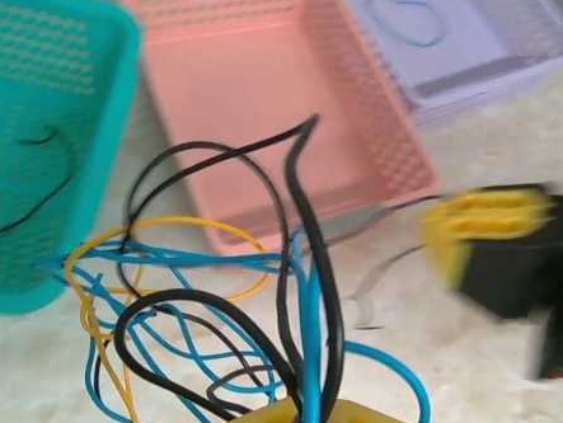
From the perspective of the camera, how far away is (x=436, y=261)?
25.7cm

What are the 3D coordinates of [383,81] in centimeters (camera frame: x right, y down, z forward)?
(9.7, -12.3, 47.7)

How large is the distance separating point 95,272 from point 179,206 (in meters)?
0.094

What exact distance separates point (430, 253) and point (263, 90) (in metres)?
0.335

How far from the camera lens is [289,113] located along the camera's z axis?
0.538 m

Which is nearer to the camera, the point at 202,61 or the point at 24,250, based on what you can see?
the point at 24,250

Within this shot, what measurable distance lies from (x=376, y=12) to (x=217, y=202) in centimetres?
33.8

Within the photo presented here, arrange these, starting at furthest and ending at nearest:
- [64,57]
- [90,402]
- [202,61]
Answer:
1. [202,61]
2. [64,57]
3. [90,402]

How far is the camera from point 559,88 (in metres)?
0.646

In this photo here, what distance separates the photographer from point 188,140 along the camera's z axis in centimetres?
50.4

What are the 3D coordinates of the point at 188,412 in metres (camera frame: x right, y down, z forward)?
(-0.074, 0.161, 0.396)

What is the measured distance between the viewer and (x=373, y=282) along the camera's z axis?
1.554 feet

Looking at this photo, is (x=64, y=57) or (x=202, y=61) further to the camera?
(x=202, y=61)

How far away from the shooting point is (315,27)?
0.560 meters

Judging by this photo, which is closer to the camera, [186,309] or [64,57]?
[186,309]

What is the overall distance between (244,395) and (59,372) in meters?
0.146

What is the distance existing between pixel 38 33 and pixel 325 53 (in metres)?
0.280

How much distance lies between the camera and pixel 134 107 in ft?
1.674

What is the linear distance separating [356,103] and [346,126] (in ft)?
0.096

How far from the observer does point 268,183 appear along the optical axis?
1.590 feet

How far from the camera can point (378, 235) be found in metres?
0.497

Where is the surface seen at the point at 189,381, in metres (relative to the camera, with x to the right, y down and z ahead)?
(-0.074, 0.139, 0.406)

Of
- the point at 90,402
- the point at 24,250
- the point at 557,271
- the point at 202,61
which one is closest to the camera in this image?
the point at 557,271
